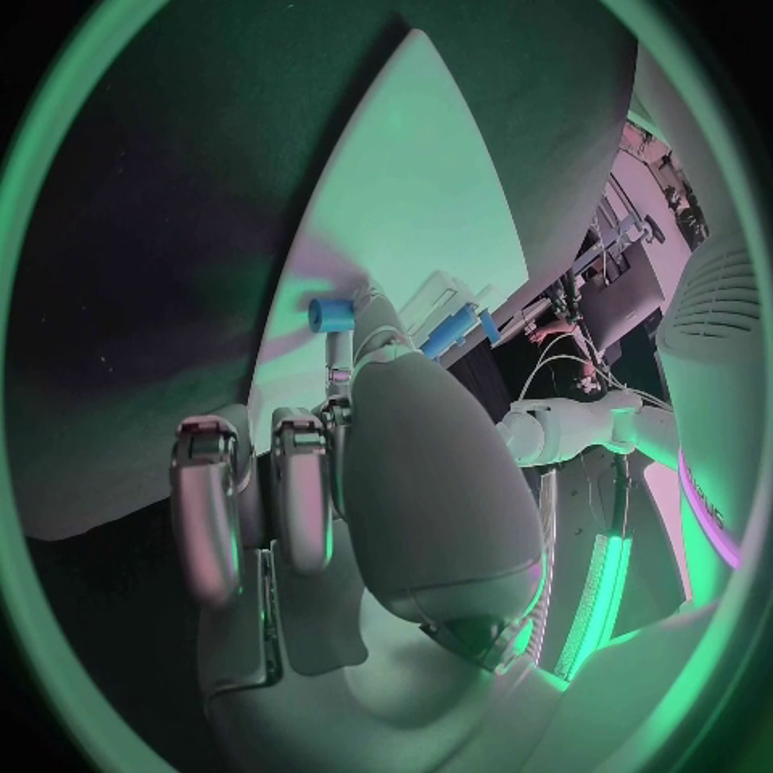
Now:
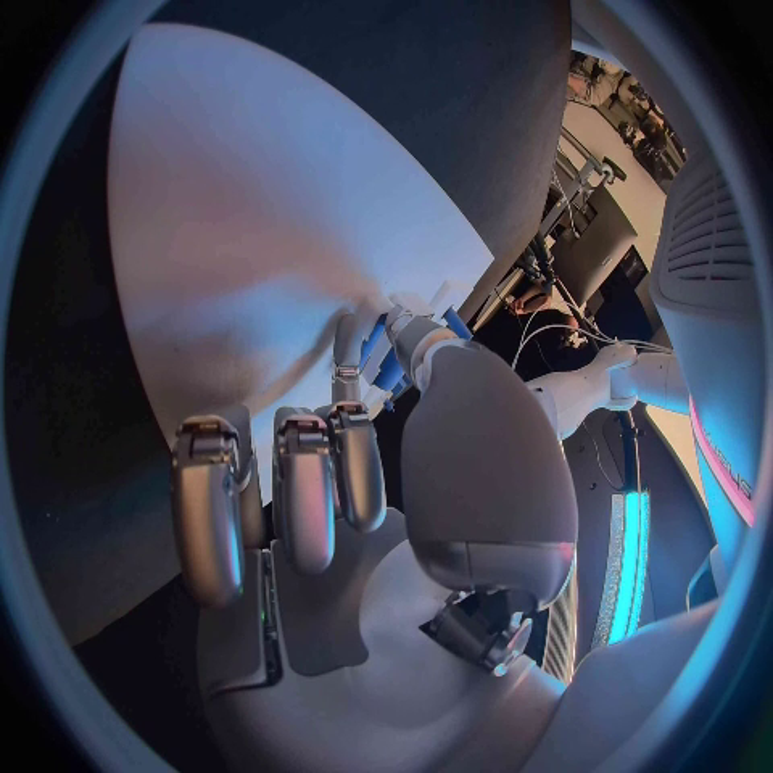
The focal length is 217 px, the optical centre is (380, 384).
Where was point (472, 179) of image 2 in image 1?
[529, 208]
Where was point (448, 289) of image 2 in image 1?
[490, 290]
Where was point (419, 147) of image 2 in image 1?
[504, 178]
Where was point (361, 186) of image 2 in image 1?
[467, 191]
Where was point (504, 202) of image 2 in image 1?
[548, 232]
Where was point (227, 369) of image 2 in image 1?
[340, 281]
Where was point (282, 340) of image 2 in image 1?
[380, 278]
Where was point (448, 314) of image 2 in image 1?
[483, 314]
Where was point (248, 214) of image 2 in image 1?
[409, 180]
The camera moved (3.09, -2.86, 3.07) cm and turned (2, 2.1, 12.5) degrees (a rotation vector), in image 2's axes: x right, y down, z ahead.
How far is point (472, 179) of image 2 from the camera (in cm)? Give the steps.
Match in image 1: (529, 208)
Lens distortion: too large to triangulate
Estimated depth ≈ 11.0 cm
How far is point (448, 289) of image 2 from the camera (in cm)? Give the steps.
Match in image 1: (490, 290)
Lens distortion: too large to triangulate
Estimated depth ≈ 20.9 cm
